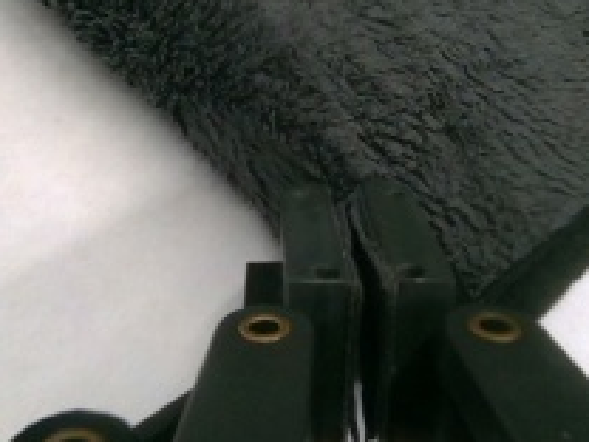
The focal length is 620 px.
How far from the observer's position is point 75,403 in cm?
10.3

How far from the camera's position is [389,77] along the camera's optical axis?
119 mm

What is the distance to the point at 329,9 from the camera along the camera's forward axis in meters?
0.12

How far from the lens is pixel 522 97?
0.440ft

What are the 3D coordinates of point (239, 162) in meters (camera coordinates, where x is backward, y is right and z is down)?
(-0.105, -0.010, -0.010)

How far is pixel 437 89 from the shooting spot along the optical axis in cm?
12.4

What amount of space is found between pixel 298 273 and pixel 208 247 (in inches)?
1.80

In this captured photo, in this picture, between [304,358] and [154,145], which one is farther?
[154,145]

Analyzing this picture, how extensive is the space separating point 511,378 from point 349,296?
0.02m

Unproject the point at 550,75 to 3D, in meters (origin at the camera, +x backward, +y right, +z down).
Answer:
(-0.143, 0.060, -0.034)

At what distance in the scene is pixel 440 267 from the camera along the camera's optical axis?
0.08m

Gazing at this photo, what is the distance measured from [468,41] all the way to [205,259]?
0.248 feet

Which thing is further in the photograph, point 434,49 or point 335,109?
point 434,49

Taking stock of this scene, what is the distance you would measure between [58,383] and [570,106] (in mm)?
122

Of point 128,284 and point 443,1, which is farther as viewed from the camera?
point 443,1

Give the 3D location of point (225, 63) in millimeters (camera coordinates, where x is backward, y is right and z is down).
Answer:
(-102, -12, -26)

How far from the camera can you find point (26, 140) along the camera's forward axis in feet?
0.38

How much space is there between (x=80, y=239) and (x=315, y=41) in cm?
5.6

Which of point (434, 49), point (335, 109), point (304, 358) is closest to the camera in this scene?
point (304, 358)

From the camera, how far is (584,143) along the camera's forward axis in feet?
0.45

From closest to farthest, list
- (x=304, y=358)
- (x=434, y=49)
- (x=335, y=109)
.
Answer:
(x=304, y=358)
(x=335, y=109)
(x=434, y=49)

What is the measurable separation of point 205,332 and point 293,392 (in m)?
0.06

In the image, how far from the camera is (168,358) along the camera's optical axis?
11.0 centimetres
